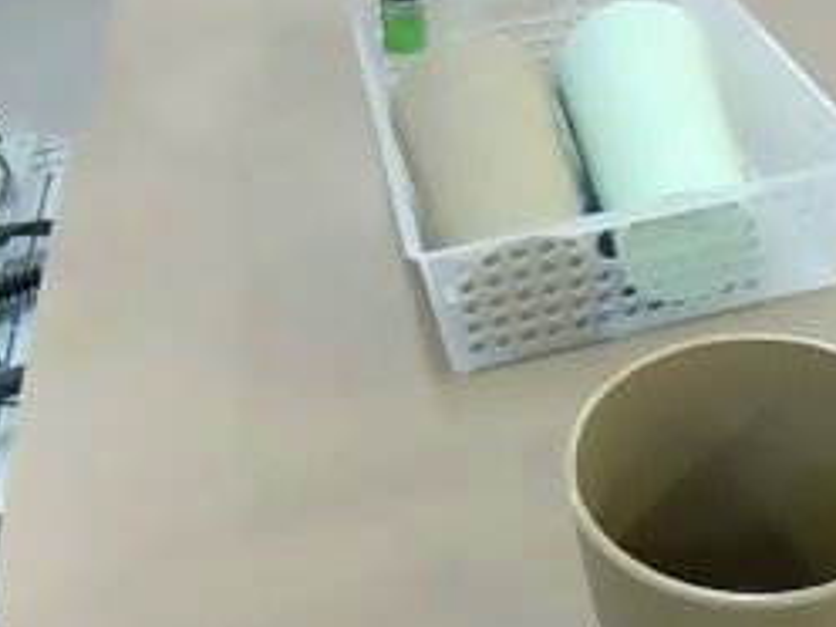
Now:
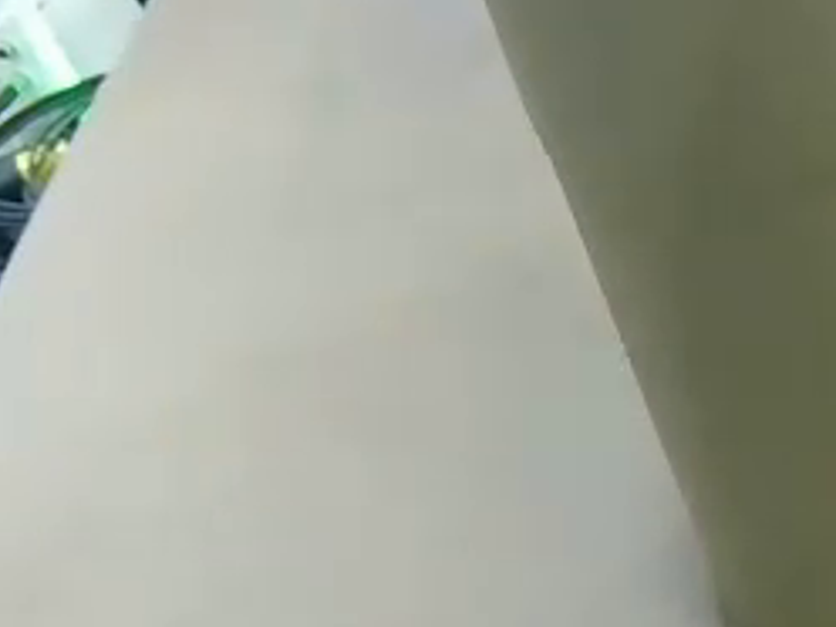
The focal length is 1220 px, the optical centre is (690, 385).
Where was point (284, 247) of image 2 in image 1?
[268, 536]
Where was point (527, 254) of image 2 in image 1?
[474, 563]
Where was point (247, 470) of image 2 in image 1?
out of view
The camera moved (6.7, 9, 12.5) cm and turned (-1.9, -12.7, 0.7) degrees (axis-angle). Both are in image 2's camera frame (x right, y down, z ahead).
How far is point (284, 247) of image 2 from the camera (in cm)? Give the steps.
Match in image 1: (268, 536)
Lens distortion: too large to triangulate
Estimated depth ≈ 37.1 cm
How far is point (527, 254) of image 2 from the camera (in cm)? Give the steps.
Match in image 1: (474, 563)
Lens distortion: small
Without the rotation = (474, 563) rotated by (1.9, 12.7, -0.7) degrees = (749, 520)
Parallax in y = 520 - 254 = 266 px
Pixels from centre = 520 - 385 = 135 px
Depth = (focal length × move down - pixels from centre × move ahead) / parallax = (1220 × 9 - 135 × 12.5) / 266 = (10980 - 1687.5) / 266 = 9292.5 / 266 = 34.9 cm
